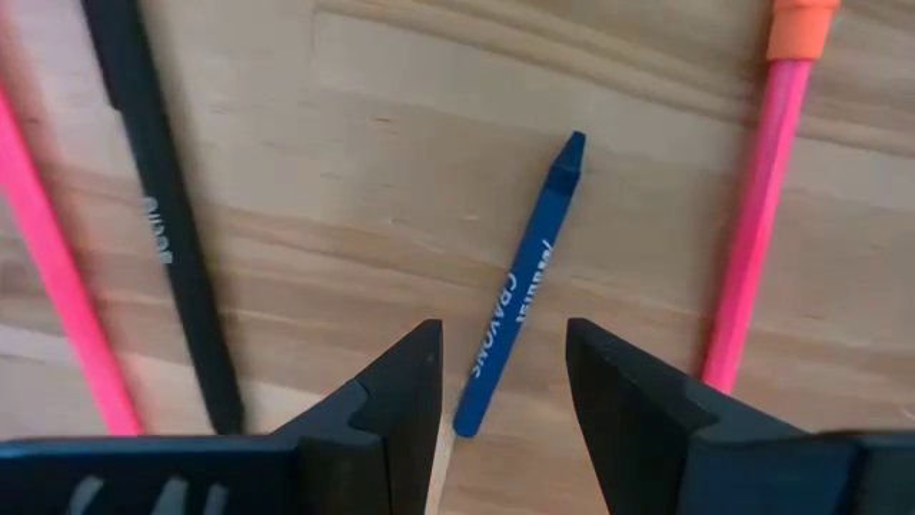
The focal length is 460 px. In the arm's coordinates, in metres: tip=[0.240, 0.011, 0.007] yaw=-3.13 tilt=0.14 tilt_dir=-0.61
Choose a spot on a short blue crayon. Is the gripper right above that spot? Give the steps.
Short blue crayon: at (522, 295)
Where the gripper would land: (513, 312)
Offset right in the picture ≈ 0.003 m
Offset up in the picture ≈ 0.005 m
Picture right, in the arm's axes = (cos(yaw), sin(yaw)) = (cos(-3.13), sin(-3.13)) = (-1.000, -0.012)
Picture up, in the arm's axes = (-sin(yaw), cos(yaw)) = (0.012, -1.000)
Move = offset right × picture right + offset up × picture up = 0.003 × (-1.000, -0.012) + 0.005 × (0.012, -1.000) = (-0.003, -0.005) m
Target = tip + move = (0.240, 0.011) + (-0.003, -0.005) = (0.237, 0.006) m
Distance to move = √((-0.003)² + (-0.005)²) = 0.006 m
Lined up (within 0.02 m)? 0.006 < 0.02, so yes
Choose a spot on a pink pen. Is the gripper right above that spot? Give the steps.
Pink pen: at (754, 202)
Where the gripper would land: (513, 312)
Offset right in the picture ≈ 0.058 m
Offset up in the picture ≈ 0.030 m
Picture right, in the arm's axes = (cos(yaw), sin(yaw)) = (cos(-3.13), sin(-3.13)) = (-1.000, -0.012)
Picture up, in the arm's axes = (-sin(yaw), cos(yaw)) = (0.012, -1.000)
Move = offset right × picture right + offset up × picture up = 0.058 × (-1.000, -0.012) + 0.030 × (0.012, -1.000) = (-0.058, -0.031) m
Target = tip + move = (0.240, 0.011) + (-0.058, -0.031) = (0.182, -0.020) m
Distance to move = √((-0.058)² + (-0.031)²) = 0.066 m
Lined up (within 0.02 m)? 0.066 ≥ 0.02, so no
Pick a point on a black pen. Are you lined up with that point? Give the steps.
Black pen: at (155, 215)
Where the gripper would land: (513, 312)
Offset right in the picture ≈ -0.094 m
Offset up in the picture ≈ 0.026 m
Picture right, in the arm's axes = (cos(yaw), sin(yaw)) = (cos(-3.13), sin(-3.13)) = (-1.000, -0.012)
Picture up, in the arm's axes = (-sin(yaw), cos(yaw)) = (0.012, -1.000)
Move = offset right × picture right + offset up × picture up = -0.094 × (-1.000, -0.012) + 0.026 × (0.012, -1.000) = (0.094, -0.025) m
Target = tip + move = (0.240, 0.011) + (0.094, -0.025) = (0.334, -0.014) m
Distance to move = √(0.094² + (-0.025)²) = 0.097 m
Lined up (within 0.02 m)? 0.097 ≥ 0.02, so no
